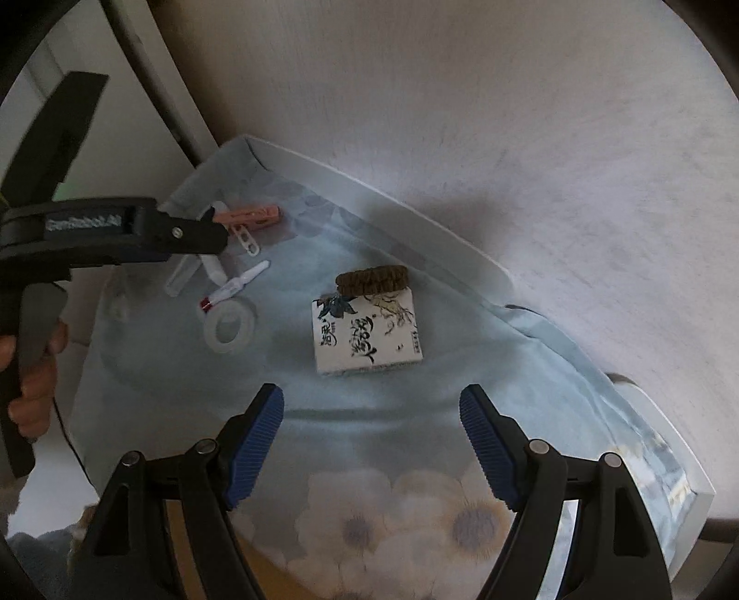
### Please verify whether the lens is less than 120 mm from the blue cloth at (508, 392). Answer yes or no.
No.

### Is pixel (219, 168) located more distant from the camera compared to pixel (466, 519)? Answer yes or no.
Yes.

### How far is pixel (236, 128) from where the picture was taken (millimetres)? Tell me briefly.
Roughly 214 mm from the viewpoint.

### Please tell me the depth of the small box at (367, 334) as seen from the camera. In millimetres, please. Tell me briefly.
About 160 mm.

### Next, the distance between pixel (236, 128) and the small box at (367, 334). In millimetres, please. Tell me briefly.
About 239 mm apart.

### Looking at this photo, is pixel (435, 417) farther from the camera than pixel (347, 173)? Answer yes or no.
No.

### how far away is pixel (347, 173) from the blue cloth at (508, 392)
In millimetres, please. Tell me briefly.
My estimate is 185 mm.

